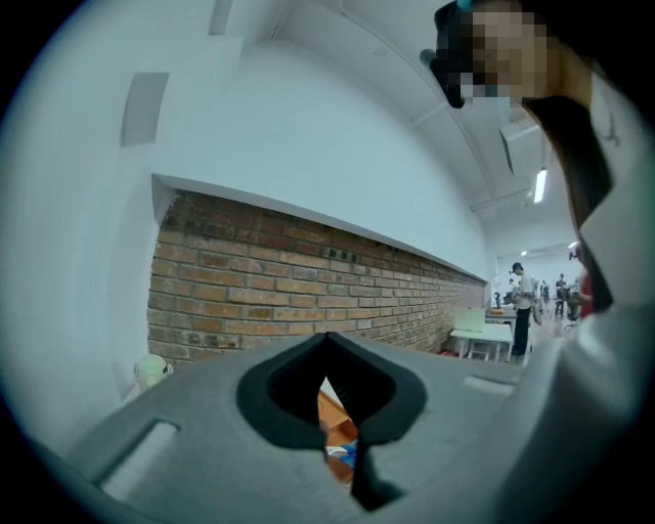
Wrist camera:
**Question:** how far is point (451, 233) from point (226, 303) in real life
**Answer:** About 198.1 centimeters

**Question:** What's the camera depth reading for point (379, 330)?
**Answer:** About 85.5 centimeters

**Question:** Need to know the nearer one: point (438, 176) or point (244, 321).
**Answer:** Point (244, 321)

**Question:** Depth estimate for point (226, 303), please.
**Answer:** About 50.0 centimeters

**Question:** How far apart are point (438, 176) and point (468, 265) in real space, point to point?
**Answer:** About 125.4 centimeters

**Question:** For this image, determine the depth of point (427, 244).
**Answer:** About 100.9 centimeters

